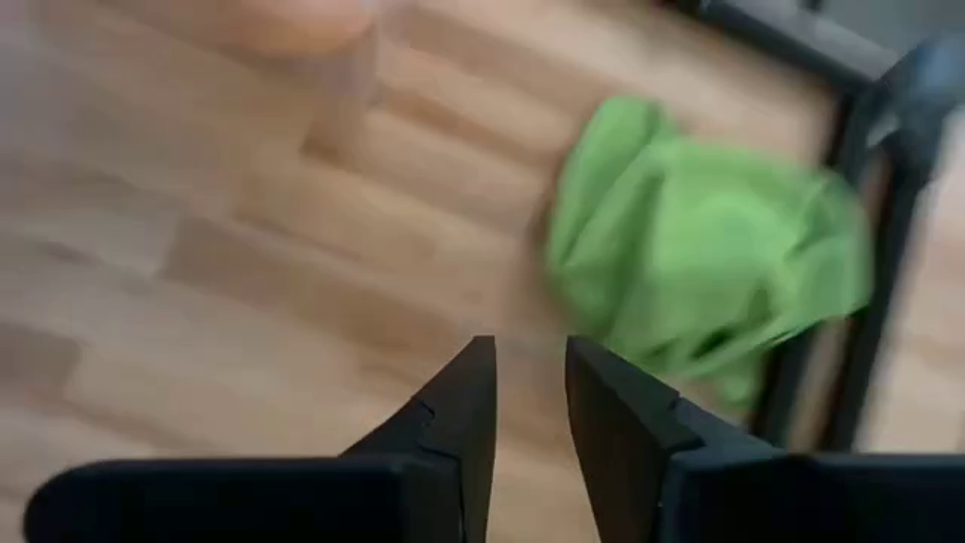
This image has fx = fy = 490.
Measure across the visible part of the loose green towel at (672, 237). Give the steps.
True size ≈ 18.1 cm
Edges: (559, 177), (827, 319)
Apparent size = √((827 - 559)² + (319 - 177)²) = 303 px
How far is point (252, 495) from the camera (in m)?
0.035
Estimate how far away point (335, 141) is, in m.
0.289
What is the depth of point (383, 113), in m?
0.295
